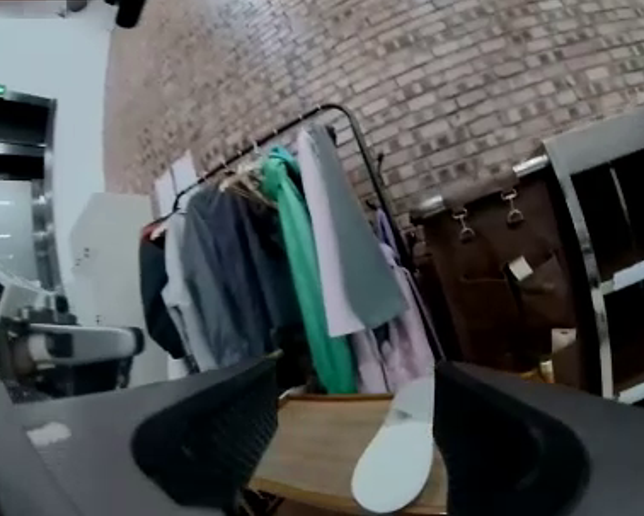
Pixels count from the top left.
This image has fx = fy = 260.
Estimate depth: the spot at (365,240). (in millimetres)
Seen from the camera, the spot at (365,240) lies at a depth of 560 millimeters.
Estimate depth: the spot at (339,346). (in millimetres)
Seen from the camera, the spot at (339,346) lies at a depth of 609 millimeters.
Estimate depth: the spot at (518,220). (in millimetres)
Seen from the camera, the spot at (518,220) lies at a depth of 400 millimeters.
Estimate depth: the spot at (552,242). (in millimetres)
Seen from the camera, the spot at (552,242) lies at a depth of 371 millimeters.
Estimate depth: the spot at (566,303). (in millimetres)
Seen from the camera, the spot at (566,303) lies at a depth of 357 millimeters.
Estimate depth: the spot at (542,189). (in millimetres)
Seen from the camera, the spot at (542,189) lies at a depth of 363 millimeters.
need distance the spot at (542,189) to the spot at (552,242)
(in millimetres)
The distance separating the spot at (542,189) and the spot at (552,242) is roughly 104 millimeters.
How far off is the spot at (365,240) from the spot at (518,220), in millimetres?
The distance of the spot at (518,220) from the spot at (365,240) is about 320 millimeters.
